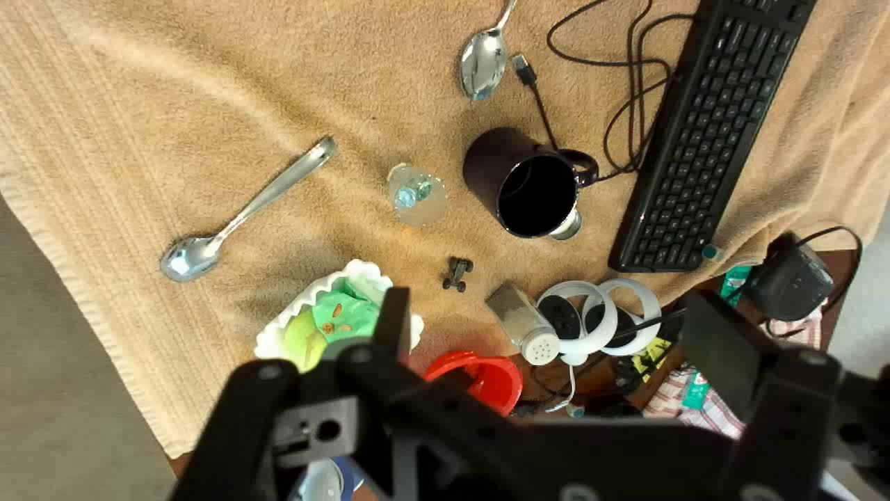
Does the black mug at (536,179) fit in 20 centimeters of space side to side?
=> Yep.
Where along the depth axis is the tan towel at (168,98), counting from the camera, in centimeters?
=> 42.2 centimeters.
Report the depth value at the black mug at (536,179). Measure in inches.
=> 20.6 inches.
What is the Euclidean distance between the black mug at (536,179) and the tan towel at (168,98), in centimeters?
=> 34.1 centimeters.
